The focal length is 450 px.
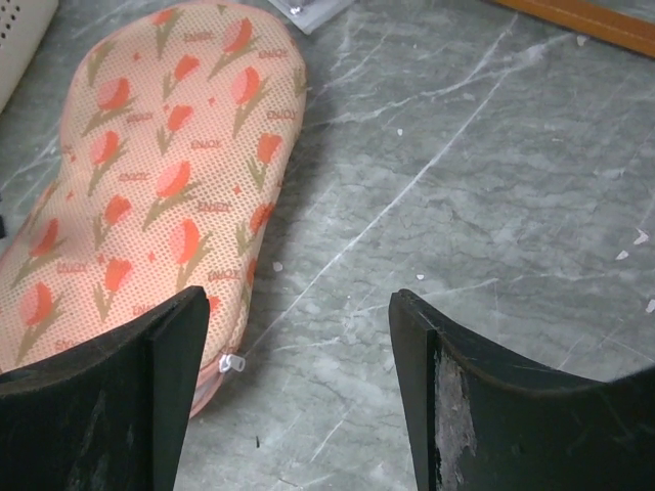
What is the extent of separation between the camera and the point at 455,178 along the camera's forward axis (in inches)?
11.93

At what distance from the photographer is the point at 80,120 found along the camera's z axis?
1.066 ft

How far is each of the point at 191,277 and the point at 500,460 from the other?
0.246 m

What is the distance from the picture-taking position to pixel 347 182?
1.052ft

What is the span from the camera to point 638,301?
25.7 cm

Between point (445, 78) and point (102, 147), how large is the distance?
25.7 cm

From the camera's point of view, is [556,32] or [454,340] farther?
[556,32]

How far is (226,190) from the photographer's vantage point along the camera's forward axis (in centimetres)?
29.6

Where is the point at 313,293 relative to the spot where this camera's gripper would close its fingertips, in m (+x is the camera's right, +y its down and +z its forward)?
(0.000, 0.014, 0.152)

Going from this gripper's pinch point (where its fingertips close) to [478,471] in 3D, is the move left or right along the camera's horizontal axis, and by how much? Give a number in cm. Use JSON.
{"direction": "right", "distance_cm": 3.4}

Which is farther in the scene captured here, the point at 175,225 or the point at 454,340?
the point at 175,225

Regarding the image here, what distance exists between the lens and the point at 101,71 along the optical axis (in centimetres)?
33.2

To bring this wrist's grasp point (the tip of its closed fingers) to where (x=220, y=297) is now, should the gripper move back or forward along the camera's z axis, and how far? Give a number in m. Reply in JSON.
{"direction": "forward", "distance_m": 0.119}

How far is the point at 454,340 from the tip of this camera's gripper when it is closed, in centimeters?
6.5

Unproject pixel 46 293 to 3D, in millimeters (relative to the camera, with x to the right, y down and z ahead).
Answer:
(-191, 32, 295)

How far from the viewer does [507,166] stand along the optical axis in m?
0.298

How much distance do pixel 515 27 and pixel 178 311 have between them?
329 millimetres

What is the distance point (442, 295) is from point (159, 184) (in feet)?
0.658

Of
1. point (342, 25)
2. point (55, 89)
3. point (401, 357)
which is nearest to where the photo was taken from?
point (401, 357)

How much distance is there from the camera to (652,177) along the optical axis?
0.275m

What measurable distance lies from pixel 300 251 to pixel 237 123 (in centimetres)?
9.9

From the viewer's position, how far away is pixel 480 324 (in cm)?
27.2

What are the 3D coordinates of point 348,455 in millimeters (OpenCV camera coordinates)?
(12, 126, 266)

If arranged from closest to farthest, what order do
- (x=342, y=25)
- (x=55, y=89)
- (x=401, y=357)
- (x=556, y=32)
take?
(x=401, y=357) < (x=556, y=32) < (x=342, y=25) < (x=55, y=89)

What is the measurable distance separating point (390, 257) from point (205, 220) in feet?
0.410

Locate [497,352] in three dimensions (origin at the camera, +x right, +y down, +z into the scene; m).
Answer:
(0.034, 0.021, 0.090)
